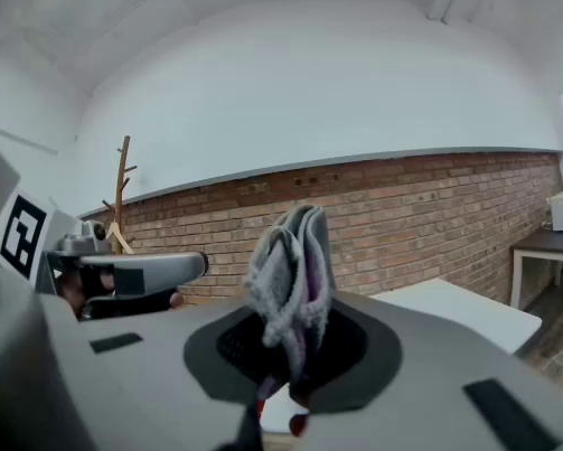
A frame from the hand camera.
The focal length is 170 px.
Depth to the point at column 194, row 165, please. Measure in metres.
0.785 m
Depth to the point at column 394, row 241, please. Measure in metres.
0.760 m
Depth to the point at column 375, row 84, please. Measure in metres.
0.628 m
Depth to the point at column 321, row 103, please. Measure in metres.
0.678 m
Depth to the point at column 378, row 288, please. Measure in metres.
0.773 m
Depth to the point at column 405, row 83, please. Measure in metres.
0.596 m
